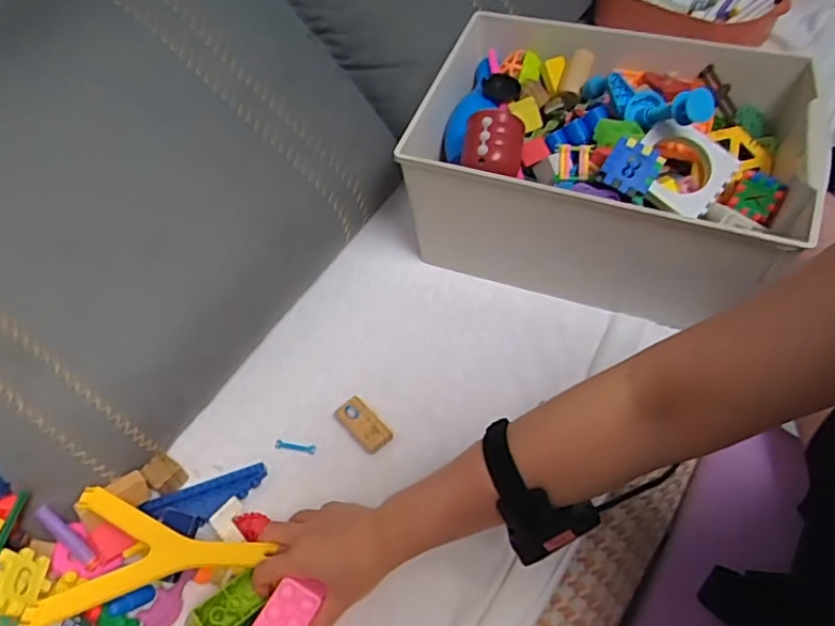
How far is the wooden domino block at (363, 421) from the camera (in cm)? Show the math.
Endpoints: (343, 403), (383, 446)
True span ≈ 6.1 cm
Apparent span = √((383 − 343)² + (446 − 403)²) = 59 px
Focal length ≈ 600 px
Distance = focal length × true span ÷ apparent span = 600 × 6.1 ÷ 59 = 62.0 cm
